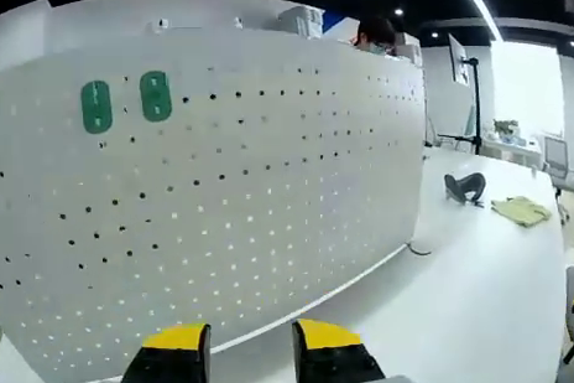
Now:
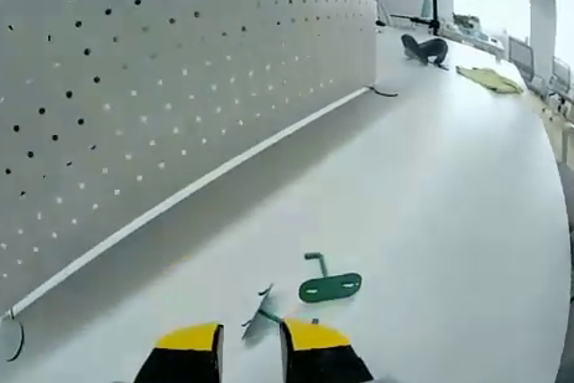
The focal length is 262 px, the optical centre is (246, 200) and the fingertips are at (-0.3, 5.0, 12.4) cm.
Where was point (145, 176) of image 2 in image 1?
[201, 300]
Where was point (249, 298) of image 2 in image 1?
out of view
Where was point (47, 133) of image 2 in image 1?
[123, 247]
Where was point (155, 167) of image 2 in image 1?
[211, 295]
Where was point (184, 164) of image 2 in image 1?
[237, 301]
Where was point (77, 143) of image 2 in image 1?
[148, 263]
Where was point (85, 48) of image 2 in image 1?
[169, 186]
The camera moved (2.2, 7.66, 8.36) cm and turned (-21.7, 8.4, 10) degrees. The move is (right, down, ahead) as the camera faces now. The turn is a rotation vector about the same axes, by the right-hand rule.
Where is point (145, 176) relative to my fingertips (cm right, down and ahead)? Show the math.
Match in image 1: (201, 300)
Lens distortion: too large to triangulate
Depth ≈ 24.2 cm
Right of the camera ≈ -9.9 cm
Down from the camera ≈ -2.3 cm
Offset = (right, down, depth) - fingertips = (-9.9, -2.3, 24.2) - (-0.3, 5.0, 12.4) = (-9.6, -7.3, 11.8) cm
Is that point where the fingertips would close? no
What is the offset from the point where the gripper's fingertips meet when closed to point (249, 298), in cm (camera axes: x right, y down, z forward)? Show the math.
Match in image 1: out of view, so can't triangulate
Depth ≈ 18.4 cm
Right of the camera ≈ 0.2 cm
Down from the camera ≈ 7.2 cm
Offset = (right, down, depth) - fingertips = (0.2, 7.2, 18.4) - (-0.3, 5.0, 12.4) = (0.5, 2.2, 6.0) cm
Is that point where the fingertips would close? no
